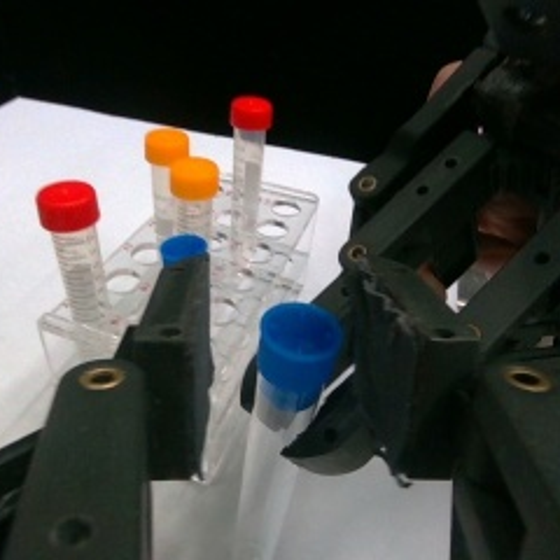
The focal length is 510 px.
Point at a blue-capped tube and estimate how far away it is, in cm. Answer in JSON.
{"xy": [299, 351], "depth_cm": 9.7}
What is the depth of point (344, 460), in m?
0.112
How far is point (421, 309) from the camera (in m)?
0.076
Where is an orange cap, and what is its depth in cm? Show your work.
Pixel: (192, 169)
Edges: (171, 178), (218, 178)
Size in pixels = 218 − 171 = 47 px
Physical size ≈ 1.9 cm
Distance = focal length × physical size / size in pixels = 510 × 1.9 / 47 = 20.6 cm
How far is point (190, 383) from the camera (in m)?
0.076
